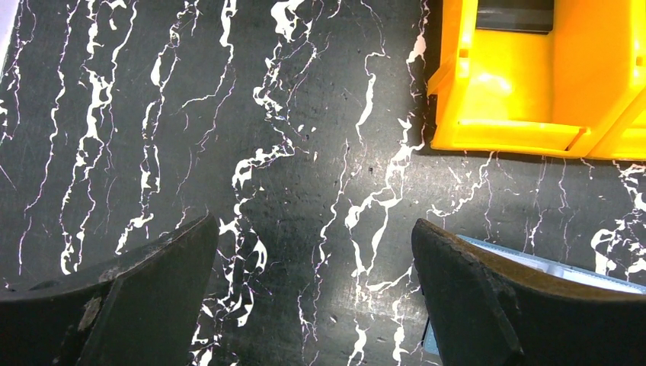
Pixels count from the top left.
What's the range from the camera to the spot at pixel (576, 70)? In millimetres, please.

~257 millimetres

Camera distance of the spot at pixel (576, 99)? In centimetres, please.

~25.5 centimetres

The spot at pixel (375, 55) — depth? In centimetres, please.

~29.8 centimetres

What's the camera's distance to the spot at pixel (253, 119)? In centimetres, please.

~30.0 centimetres

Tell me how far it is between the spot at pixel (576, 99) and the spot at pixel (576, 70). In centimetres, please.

~2.3 centimetres

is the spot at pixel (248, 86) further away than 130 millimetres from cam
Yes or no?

yes

